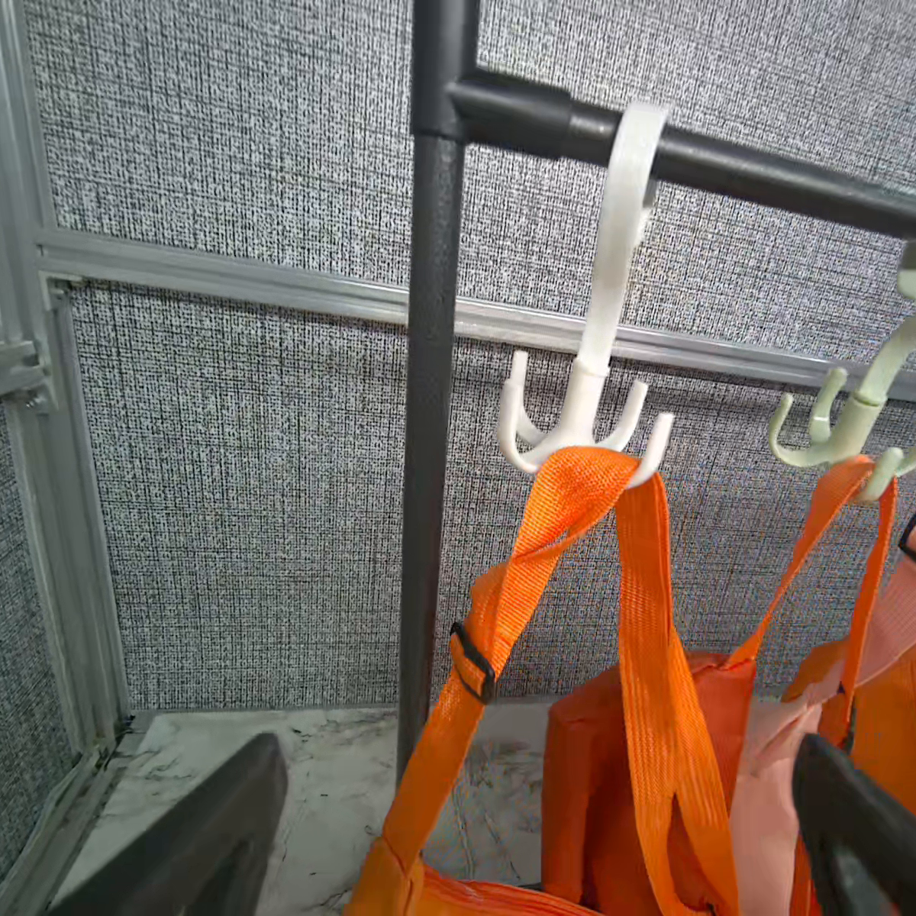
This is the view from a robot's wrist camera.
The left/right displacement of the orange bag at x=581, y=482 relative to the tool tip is 2.1 centimetres right.
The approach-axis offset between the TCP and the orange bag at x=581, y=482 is 11.6 centimetres.
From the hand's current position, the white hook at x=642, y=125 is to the right.
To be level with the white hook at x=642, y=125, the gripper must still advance 13.8 centimetres.
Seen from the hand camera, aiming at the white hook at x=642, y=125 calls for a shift up.
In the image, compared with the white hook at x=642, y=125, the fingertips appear lower.
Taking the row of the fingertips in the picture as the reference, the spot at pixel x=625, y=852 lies below it.
